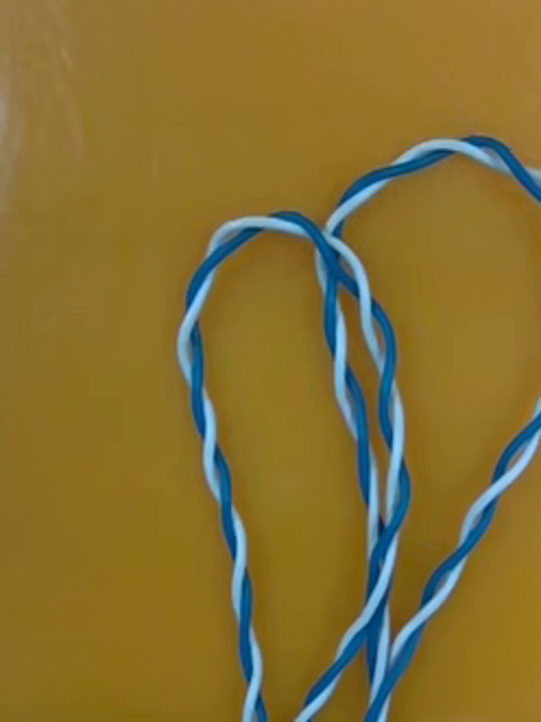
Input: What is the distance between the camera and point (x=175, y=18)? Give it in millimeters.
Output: 94 mm
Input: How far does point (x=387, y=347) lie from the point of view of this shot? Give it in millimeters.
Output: 93 mm
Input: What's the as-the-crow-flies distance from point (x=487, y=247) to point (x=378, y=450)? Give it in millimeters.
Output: 25 mm
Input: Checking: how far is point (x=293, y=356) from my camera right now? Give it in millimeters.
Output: 95 mm
